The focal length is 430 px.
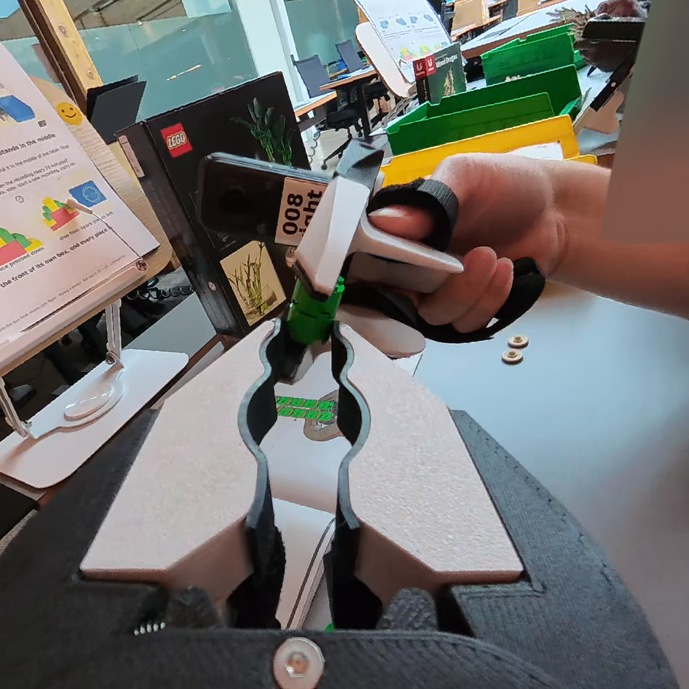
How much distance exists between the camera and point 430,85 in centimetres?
115.3

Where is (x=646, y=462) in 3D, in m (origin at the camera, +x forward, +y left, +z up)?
(0.285, -0.187, -0.076)

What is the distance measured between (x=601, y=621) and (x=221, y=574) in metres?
0.055

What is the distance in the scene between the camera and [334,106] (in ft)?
14.116

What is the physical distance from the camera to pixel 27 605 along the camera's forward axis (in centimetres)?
5.5

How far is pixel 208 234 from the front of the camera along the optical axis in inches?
17.58

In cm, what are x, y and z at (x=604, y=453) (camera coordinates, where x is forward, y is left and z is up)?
(29.7, -16.9, -7.3)

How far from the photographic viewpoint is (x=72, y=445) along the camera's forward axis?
0.448 metres

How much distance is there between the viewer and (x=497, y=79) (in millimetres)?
1460

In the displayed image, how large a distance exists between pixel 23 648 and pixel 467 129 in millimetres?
872

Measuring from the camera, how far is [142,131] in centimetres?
38.9

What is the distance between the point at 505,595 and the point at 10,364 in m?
0.438

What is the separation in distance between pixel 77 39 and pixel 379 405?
11.517 ft

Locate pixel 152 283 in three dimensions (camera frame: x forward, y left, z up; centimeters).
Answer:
(294.9, 136.2, 41.3)

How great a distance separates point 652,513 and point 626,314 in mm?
210

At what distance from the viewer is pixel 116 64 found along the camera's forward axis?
421.6 cm

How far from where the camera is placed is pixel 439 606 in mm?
62
